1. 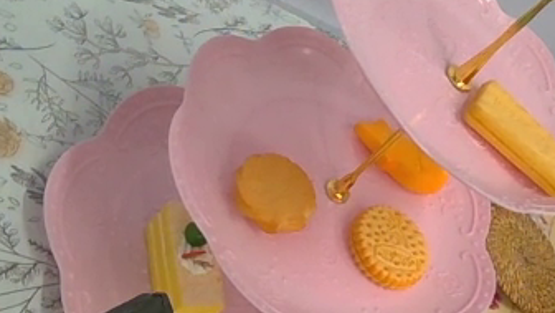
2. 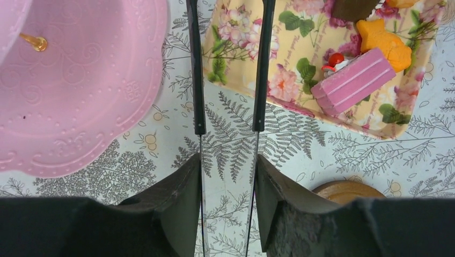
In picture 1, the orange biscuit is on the right.
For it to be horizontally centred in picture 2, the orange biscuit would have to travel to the left.
